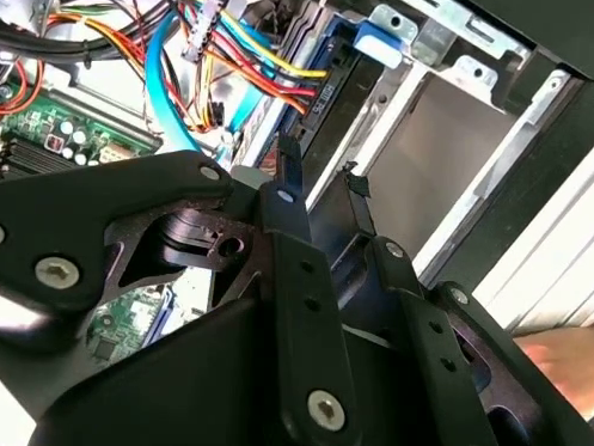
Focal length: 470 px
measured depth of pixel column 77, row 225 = 7.5 centimeters.
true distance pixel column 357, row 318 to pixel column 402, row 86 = 10.2 centimeters.
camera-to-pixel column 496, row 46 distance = 15.9 centimeters.
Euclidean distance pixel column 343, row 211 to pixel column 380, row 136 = 5.6 centimeters.
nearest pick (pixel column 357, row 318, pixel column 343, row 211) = Pixel column 357, row 318.
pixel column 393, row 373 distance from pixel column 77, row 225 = 6.1 centimeters.
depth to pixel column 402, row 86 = 17.8 centimeters.
